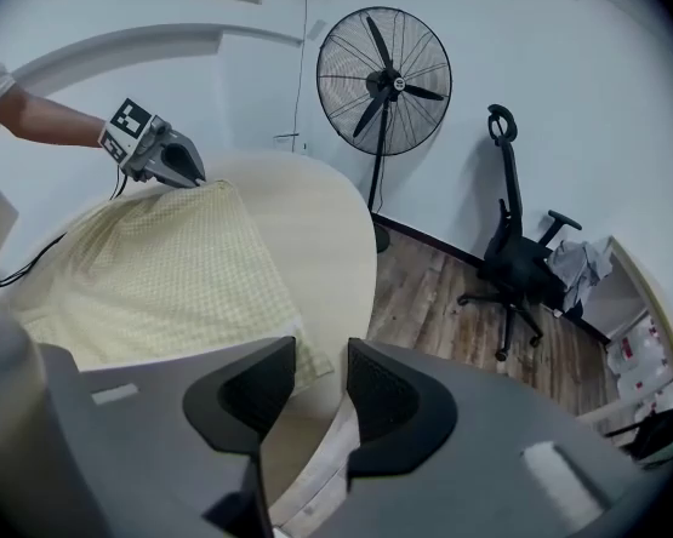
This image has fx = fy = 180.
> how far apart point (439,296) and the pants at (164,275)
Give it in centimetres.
Around 126.5 cm
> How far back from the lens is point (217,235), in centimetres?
Around 17.8 cm
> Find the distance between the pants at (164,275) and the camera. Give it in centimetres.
Around 13.2 cm
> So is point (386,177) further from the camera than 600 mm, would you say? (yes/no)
Yes
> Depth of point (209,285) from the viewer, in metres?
Around 0.134 m
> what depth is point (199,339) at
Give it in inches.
Around 4.1 in
